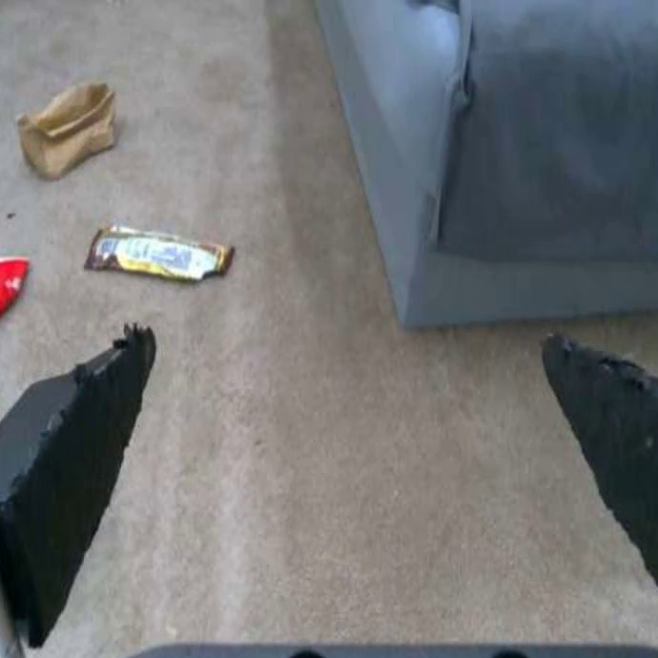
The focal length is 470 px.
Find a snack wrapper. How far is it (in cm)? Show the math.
Position in the image: (123, 249)
Edge pixels: (91, 245), (230, 263)
Size in the image = sqrt((230 - 91)^2 + (263 - 245)^2) = 140 px
True size ≈ 20.9 cm
Depth = focal length * true size / size in the image = 470 * 20.9 / 140 = 70.2 cm
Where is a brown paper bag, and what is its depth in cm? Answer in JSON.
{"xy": [72, 130], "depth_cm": 79.8}
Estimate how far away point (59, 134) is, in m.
0.786
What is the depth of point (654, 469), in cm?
8.8
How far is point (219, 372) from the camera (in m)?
0.573
